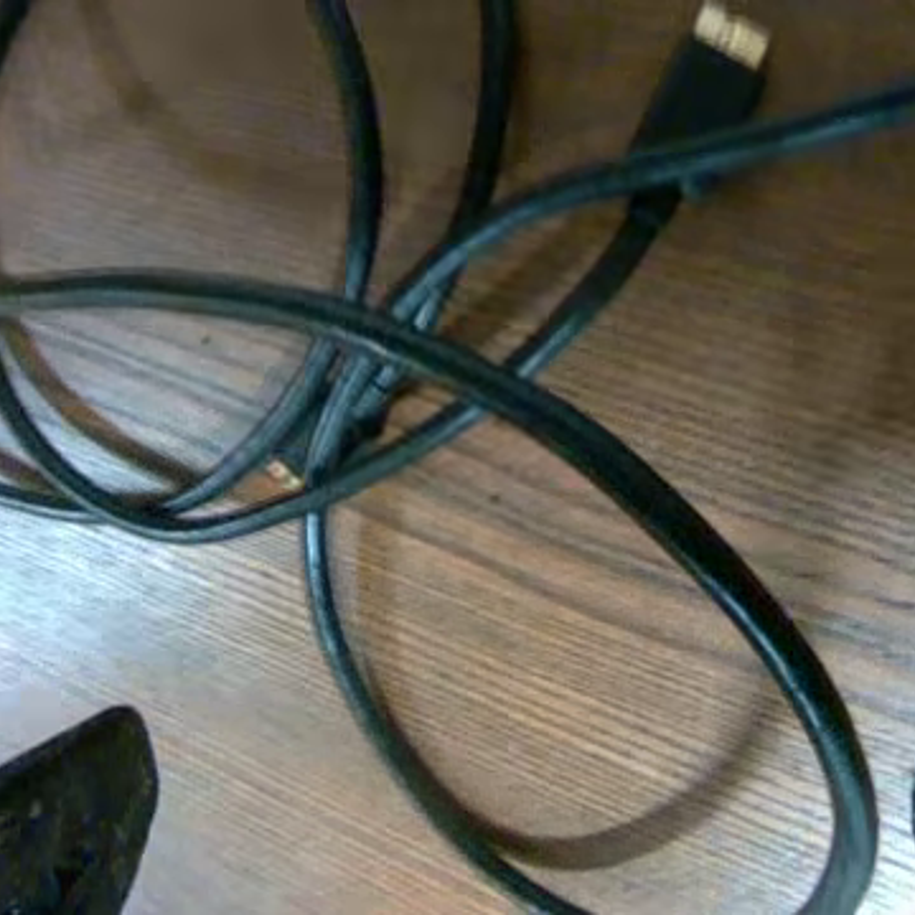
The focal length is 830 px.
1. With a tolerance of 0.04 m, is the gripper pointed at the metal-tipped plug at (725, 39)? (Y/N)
N
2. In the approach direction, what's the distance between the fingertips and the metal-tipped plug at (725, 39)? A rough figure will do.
0.08 m
